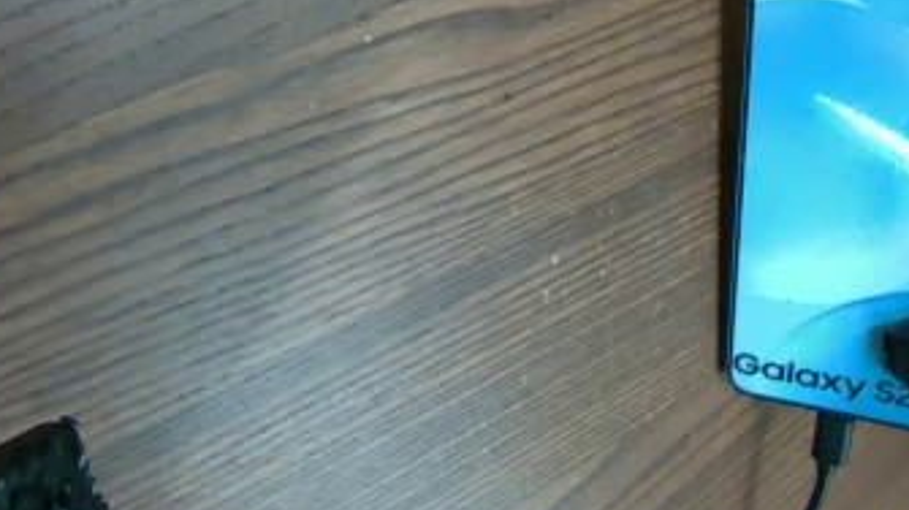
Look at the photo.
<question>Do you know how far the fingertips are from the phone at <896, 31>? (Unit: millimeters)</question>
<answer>182</answer>
